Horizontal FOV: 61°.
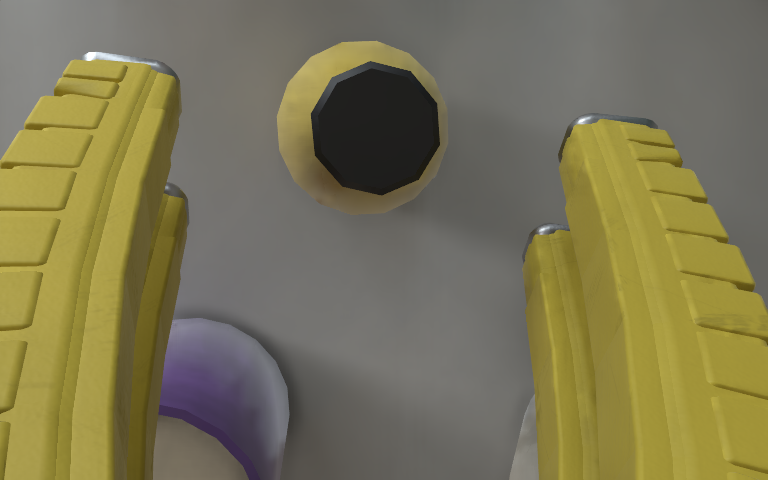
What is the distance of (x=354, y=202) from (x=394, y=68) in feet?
0.18

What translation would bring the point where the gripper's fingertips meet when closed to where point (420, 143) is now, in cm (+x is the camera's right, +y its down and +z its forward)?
(1.1, -0.6, -1.7)

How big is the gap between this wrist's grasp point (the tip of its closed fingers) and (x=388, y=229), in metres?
0.13

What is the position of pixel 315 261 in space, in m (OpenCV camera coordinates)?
(-0.029, 0.009, 0.273)

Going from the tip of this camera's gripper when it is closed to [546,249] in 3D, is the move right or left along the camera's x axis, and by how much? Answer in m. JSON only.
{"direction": "right", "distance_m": 0.041}

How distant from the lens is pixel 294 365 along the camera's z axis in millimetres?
280

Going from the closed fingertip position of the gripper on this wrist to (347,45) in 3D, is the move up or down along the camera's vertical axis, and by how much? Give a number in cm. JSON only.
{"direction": "up", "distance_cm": 3.9}

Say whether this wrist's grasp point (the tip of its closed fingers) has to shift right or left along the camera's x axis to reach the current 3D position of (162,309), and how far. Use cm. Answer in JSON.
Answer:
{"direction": "left", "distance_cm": 3.8}

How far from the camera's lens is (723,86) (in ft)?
0.90

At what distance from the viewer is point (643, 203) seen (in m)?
0.11

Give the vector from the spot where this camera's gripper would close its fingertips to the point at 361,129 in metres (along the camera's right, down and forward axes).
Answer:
(-0.001, -0.009, -0.019)

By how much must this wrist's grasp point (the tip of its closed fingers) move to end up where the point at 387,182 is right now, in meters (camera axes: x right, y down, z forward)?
(0.004, 0.001, -0.017)

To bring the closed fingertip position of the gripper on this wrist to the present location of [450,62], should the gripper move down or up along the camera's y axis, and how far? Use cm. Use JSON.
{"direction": "up", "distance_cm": 5.9}

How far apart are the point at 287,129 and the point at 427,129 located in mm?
58

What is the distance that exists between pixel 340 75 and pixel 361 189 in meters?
0.02

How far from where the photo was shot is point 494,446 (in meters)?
0.29

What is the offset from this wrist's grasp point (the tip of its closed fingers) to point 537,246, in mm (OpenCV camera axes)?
(39, 14, 6)

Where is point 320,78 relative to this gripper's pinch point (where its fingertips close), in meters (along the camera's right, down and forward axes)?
(-0.013, -0.029, 0.021)

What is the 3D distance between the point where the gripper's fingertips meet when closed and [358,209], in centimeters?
3.5

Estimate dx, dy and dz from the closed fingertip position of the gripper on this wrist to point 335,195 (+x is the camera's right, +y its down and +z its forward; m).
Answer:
(-0.010, 0.001, 0.030)
